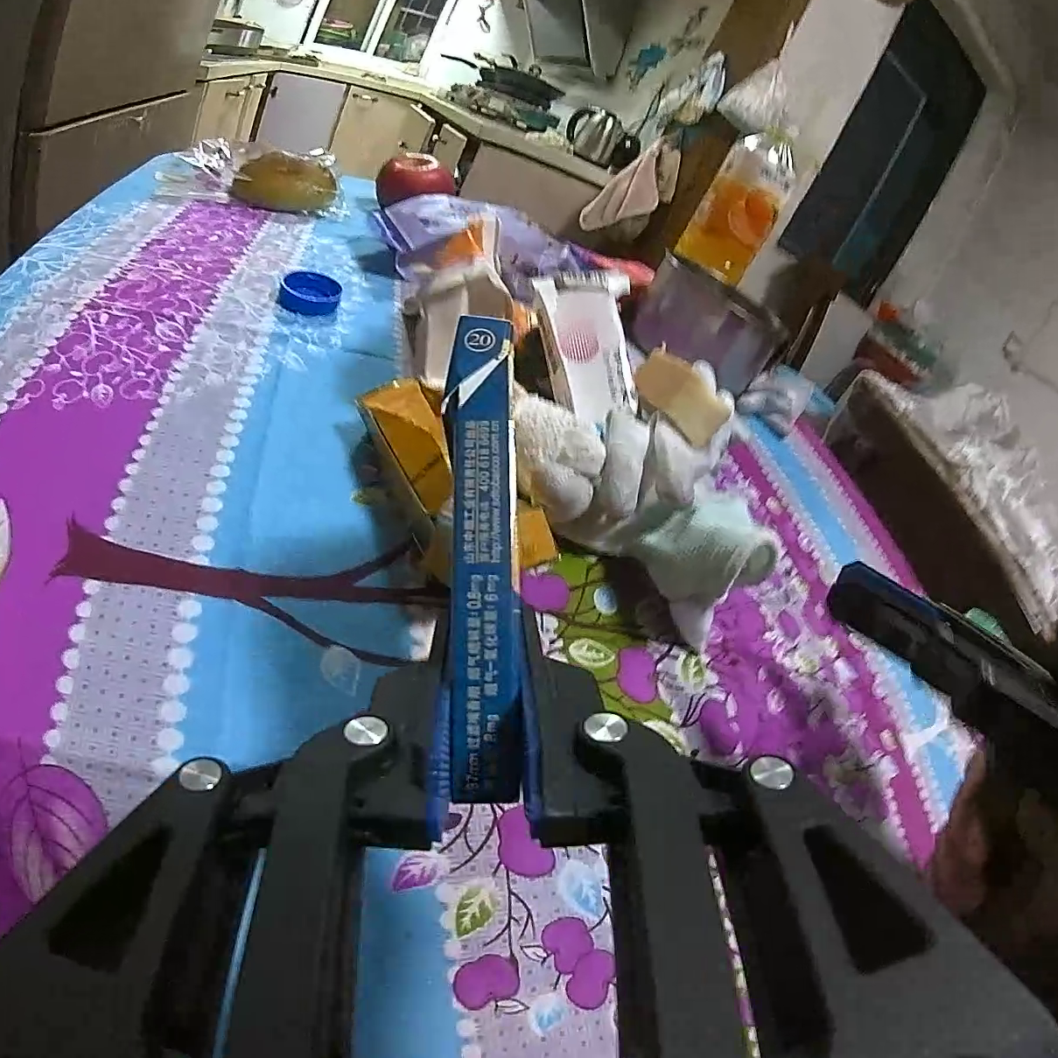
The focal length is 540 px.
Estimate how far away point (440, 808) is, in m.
0.067
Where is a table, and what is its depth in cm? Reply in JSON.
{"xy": [45, 464], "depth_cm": 15.5}
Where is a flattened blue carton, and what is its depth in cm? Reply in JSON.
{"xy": [480, 551], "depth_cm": 10.1}
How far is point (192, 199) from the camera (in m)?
0.362
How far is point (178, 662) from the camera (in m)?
0.136
